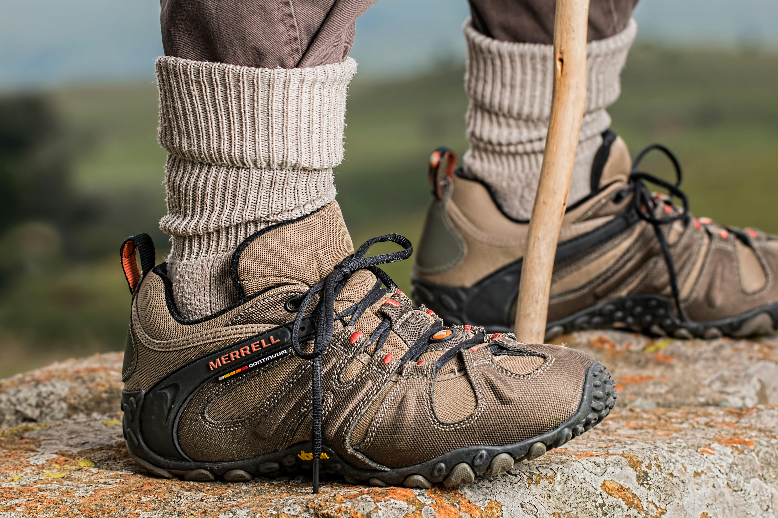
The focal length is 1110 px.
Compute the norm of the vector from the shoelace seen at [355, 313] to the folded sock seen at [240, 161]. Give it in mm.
114mm

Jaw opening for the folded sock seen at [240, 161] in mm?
112mm

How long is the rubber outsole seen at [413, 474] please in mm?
281mm

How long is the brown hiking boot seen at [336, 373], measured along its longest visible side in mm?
294mm

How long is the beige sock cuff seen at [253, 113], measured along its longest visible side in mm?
110mm

